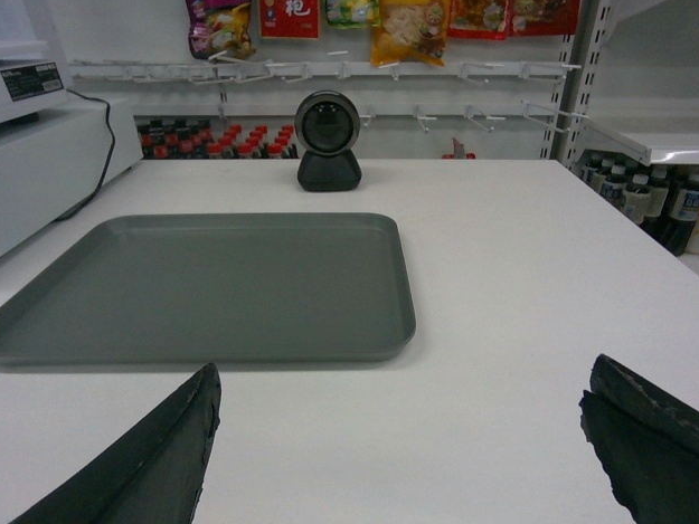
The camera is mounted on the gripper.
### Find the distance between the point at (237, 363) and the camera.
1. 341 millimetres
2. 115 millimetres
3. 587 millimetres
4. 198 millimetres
1.

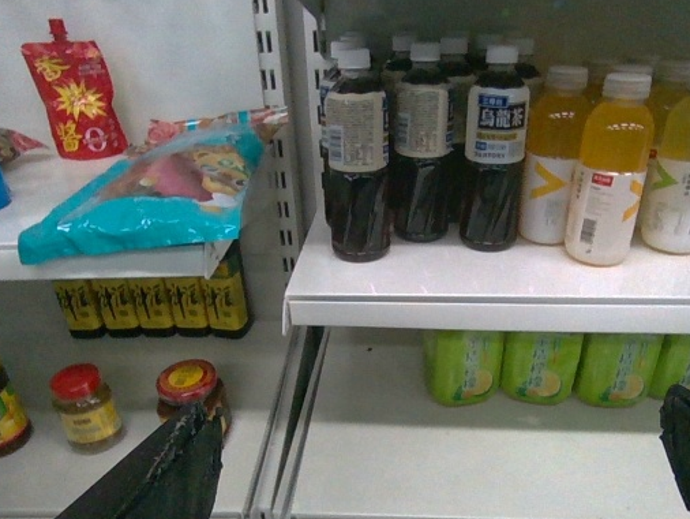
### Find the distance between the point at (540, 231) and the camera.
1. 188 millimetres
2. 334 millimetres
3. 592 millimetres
3.

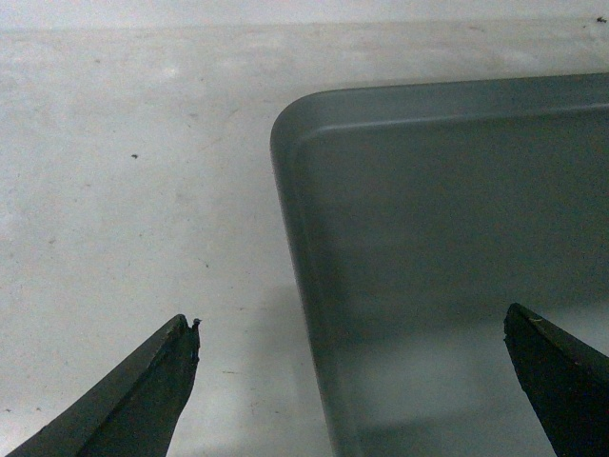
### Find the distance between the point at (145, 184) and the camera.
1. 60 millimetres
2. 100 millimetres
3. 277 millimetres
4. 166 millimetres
4.

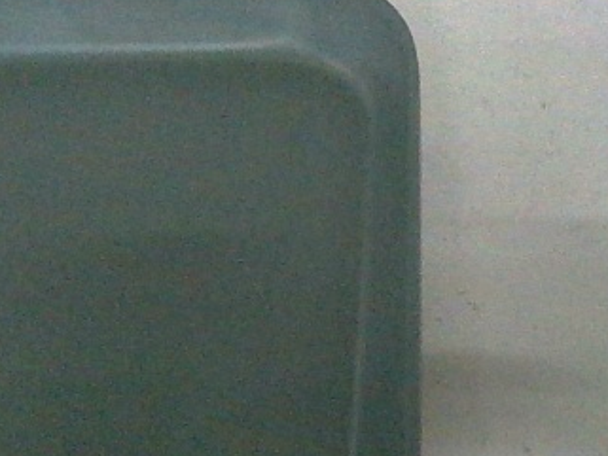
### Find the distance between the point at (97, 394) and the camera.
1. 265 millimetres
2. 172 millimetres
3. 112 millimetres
3.

